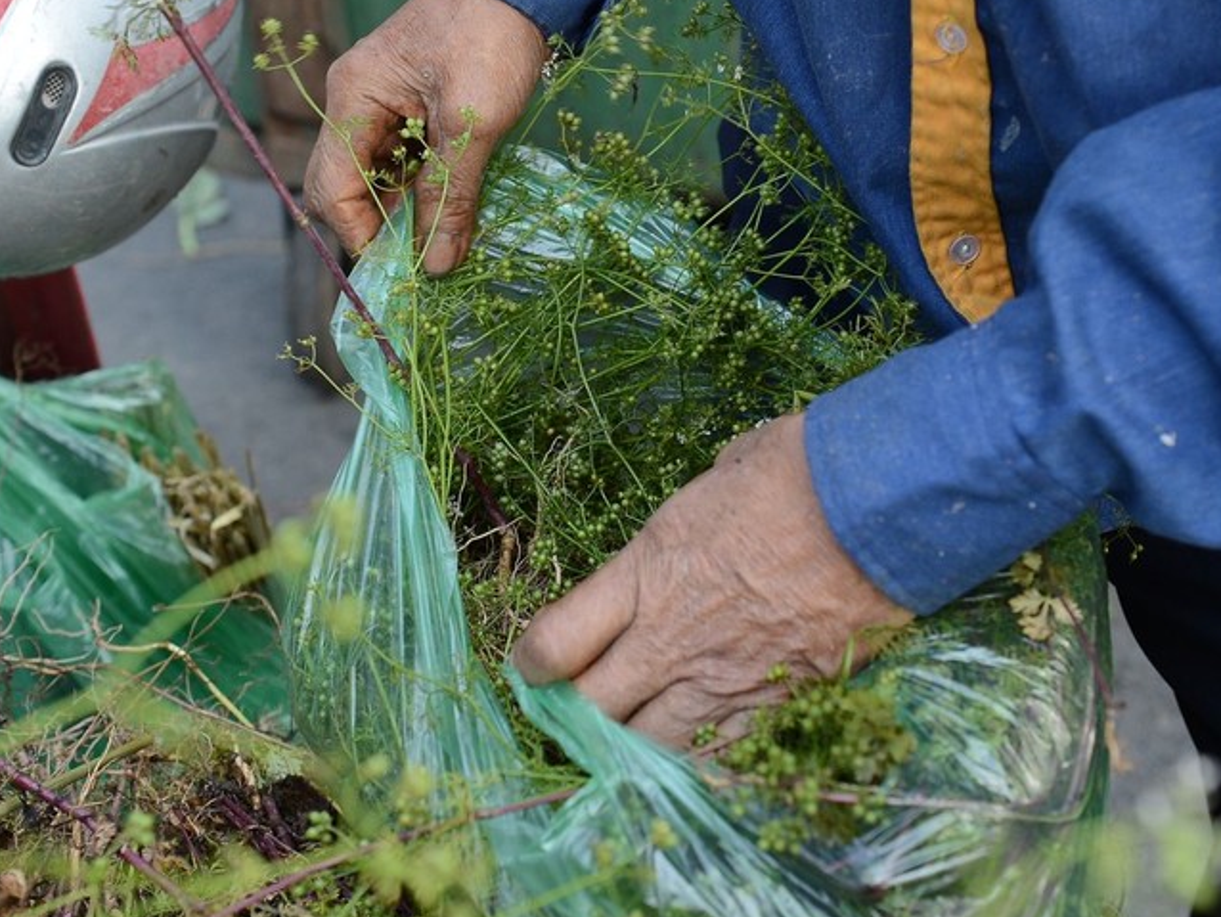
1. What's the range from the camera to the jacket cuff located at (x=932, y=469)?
80.0 cm
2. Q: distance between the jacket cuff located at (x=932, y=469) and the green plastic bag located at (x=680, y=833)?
16.1 cm
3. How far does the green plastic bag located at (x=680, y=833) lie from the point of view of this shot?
76.9 cm
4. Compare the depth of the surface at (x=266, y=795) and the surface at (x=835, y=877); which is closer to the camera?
the surface at (x=835, y=877)
